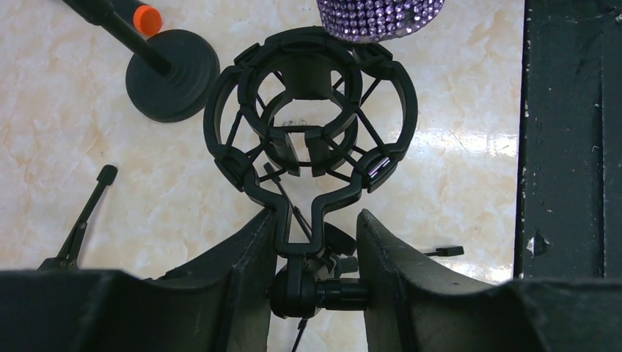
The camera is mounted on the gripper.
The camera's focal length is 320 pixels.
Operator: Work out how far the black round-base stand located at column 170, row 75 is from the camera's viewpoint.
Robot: Around 13.6 inches.
